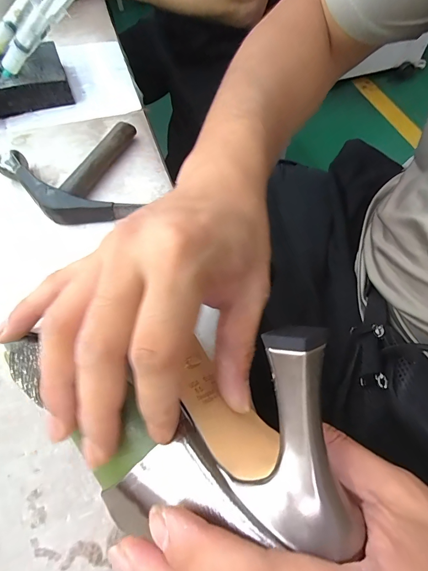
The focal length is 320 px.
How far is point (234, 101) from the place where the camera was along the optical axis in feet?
0.707

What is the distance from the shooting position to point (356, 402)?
0.997 ft

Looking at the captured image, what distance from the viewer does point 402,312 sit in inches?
11.26

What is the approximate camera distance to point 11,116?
37.6 centimetres

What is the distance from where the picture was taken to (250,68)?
0.768 ft

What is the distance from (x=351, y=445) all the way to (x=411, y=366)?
0.156 metres

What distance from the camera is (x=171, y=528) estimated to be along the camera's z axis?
0.406 ft

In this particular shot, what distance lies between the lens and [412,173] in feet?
1.081

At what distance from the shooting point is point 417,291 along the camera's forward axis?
27.6 cm

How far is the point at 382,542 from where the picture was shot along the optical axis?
12.2cm

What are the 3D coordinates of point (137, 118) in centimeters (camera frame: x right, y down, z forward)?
(-9.1, -20.1, 37.4)

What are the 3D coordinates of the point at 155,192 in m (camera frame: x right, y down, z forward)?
(-0.058, -0.096, 0.321)

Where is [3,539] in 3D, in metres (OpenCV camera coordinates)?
(-0.127, 0.152, 0.207)

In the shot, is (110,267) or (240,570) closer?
(240,570)

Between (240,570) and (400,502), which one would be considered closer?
(240,570)

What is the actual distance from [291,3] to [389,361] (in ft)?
1.064

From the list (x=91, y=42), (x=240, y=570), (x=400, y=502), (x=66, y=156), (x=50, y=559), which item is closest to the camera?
(x=240, y=570)

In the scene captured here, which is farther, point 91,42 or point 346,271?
point 91,42

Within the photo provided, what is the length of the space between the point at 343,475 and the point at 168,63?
0.837 metres

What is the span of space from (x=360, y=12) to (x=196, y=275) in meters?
0.264

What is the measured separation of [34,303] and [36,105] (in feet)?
1.066

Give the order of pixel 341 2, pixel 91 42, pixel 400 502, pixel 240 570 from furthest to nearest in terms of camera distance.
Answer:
1. pixel 91 42
2. pixel 341 2
3. pixel 400 502
4. pixel 240 570

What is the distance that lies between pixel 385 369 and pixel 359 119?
0.665 metres
